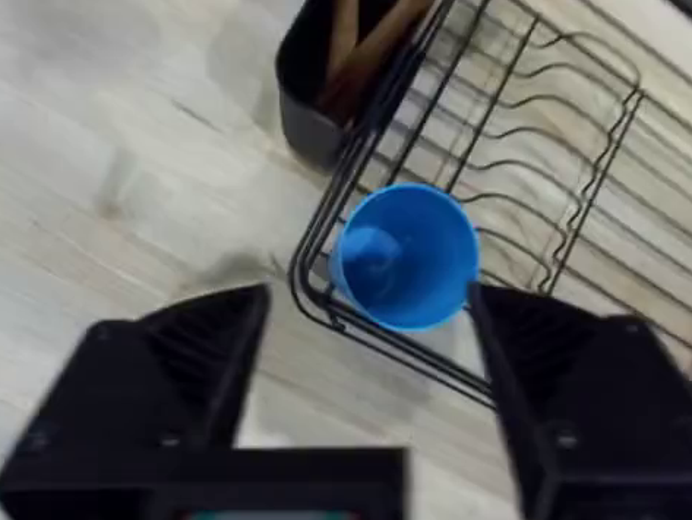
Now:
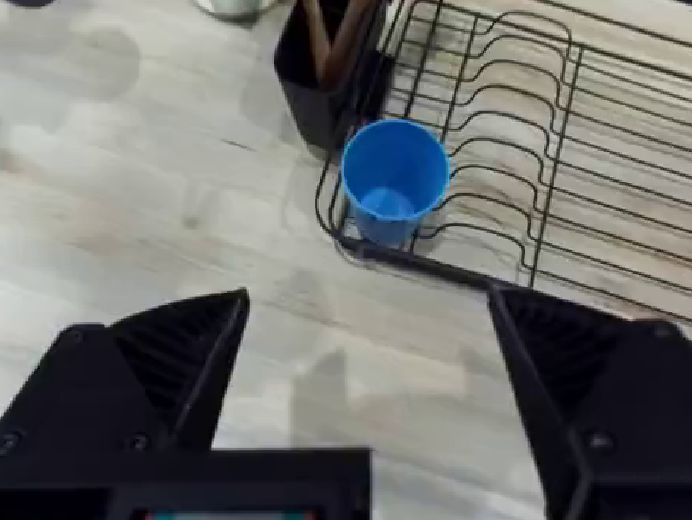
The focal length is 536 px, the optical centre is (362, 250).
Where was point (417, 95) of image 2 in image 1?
[438, 105]
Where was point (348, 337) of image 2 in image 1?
[294, 399]
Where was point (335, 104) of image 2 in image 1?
[347, 137]
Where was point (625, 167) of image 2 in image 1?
[641, 254]
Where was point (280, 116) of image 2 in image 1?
[259, 89]
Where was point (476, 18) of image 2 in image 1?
[535, 20]
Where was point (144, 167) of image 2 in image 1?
[55, 118]
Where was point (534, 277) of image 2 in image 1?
hidden
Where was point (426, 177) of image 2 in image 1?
[435, 246]
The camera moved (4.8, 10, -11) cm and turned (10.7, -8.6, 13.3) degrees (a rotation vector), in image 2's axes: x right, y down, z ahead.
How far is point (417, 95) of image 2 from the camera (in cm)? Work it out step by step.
Match in image 1: (438, 105)
Lens distortion: small
Without the rotation = (438, 105) rotated by (-10.7, 8.6, -13.3) degrees = (494, 183)
Disparity in y = 183 - 95 = 88 px
Pixels from centre = 183 - 250 = -67 px
Depth = (focal length × move down - pixels from centre × move ahead) / disparity = (536 × 10 - (-67) × (-11)) / 88 = (5360 - 737) / 88 = 4623 / 88 = 52.5 cm
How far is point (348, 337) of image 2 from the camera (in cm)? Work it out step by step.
Match in image 1: (294, 399)
Lens distortion: small
Without the rotation = (294, 399) rotated by (-10.7, 8.6, -13.3) degrees = (423, 516)
Disparity in y = 516 - 337 = 179 px
Pixels from centre = 516 - 250 = 266 px
Depth = (focal length × move down - pixels from centre × move ahead) / disparity = (536 × 10 - 266 × (-11)) / 179 = (5360 - (-2926)) / 179 = 8286 / 179 = 46.3 cm
